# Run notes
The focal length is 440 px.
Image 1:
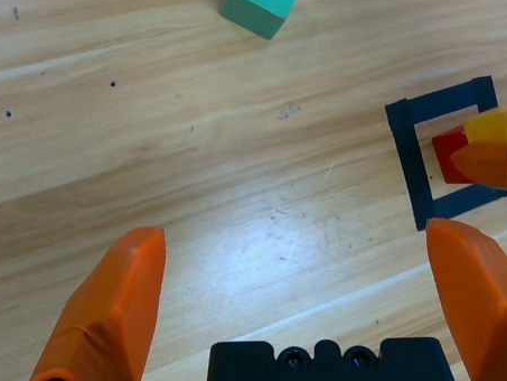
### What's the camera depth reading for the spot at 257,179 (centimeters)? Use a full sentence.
By my estimate, the spot at 257,179 is 31.9 cm from the camera.

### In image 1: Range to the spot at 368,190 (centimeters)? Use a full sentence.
The estimated depth of the spot at 368,190 from the camera is 33.8 cm.

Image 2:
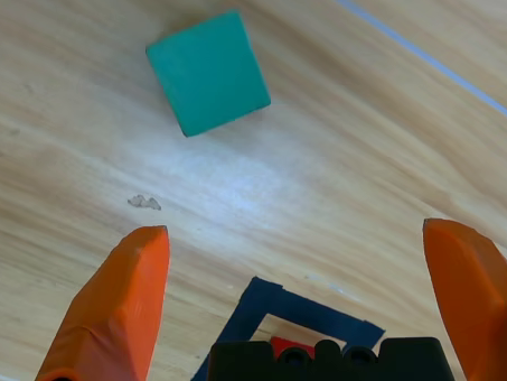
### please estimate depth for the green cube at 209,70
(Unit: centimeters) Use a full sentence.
The green cube at 209,70 has a depth from the camera of 18.2 cm.

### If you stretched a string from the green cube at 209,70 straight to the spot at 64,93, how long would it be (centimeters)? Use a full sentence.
In the real scene, the green cube at 209,70 and the spot at 64,93 are separated by 8.2 cm, point to point.

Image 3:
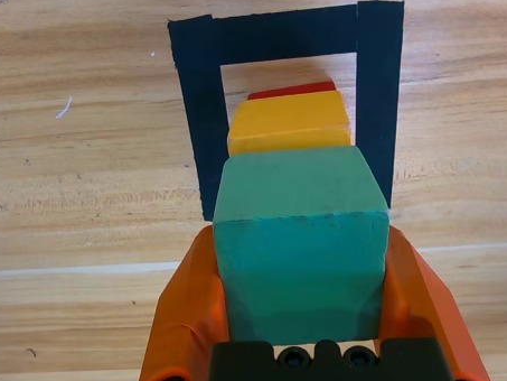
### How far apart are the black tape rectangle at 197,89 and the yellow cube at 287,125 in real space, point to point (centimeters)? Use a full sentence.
Measured in 3D, the distance from the black tape rectangle at 197,89 to the yellow cube at 287,125 is 8.3 cm.

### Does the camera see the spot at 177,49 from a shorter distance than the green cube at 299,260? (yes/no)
no

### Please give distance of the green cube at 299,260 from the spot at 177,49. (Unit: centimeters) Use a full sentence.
A straight line from the green cube at 299,260 to the spot at 177,49 would be 13.1 cm long.

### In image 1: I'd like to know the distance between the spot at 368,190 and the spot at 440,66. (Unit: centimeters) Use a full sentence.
The spot at 368,190 and the spot at 440,66 sit about 11.7 cm from each other.

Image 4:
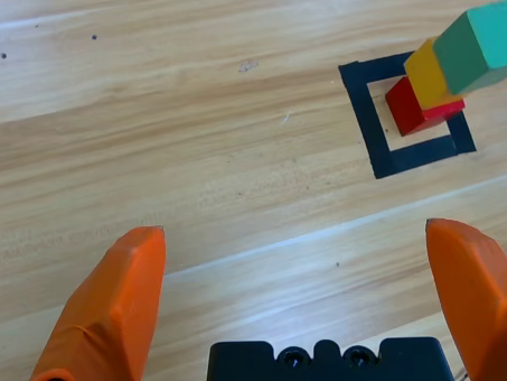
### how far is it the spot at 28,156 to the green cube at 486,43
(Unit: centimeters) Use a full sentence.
A straight line from the spot at 28,156 to the green cube at 486,43 would be 31.7 cm long.

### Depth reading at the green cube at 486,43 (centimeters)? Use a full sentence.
The distance from the camera to the green cube at 486,43 is 26.3 cm.

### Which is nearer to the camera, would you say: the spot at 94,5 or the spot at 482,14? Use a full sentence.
Of the spot at 482,14 and the spot at 94,5, the one nearer the lens is the spot at 482,14.

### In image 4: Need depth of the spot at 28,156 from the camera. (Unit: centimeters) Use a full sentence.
The camera sees the spot at 28,156 at a depth of 32.7 cm.

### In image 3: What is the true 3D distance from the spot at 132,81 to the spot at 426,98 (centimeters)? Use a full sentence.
The distance of the spot at 132,81 from the spot at 426,98 is about 13.9 cm.

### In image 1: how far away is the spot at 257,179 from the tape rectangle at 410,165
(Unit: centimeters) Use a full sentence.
The 3D distance between the tape rectangle at 410,165 and the spot at 257,179 comes to 12.4 cm.

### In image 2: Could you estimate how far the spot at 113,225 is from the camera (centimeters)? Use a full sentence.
Measured from the camera, the spot at 113,225 is 24.5 cm away.

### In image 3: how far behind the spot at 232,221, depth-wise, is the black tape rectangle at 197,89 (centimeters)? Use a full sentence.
The black tape rectangle at 197,89 is more remote from the camera than the spot at 232,221 by 10.4 cm.

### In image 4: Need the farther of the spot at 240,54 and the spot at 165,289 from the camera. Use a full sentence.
Between the spot at 240,54 and the spot at 165,289, the one lying at greater depth is the spot at 240,54.

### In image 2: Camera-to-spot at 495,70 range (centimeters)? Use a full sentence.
The depth of the spot at 495,70 is 23.6 cm.

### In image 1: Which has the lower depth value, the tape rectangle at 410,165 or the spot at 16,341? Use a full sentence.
Between the tape rectangle at 410,165 and the spot at 16,341, the one closer to the camera is the spot at 16,341.

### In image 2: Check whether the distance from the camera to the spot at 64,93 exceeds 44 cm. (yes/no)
no

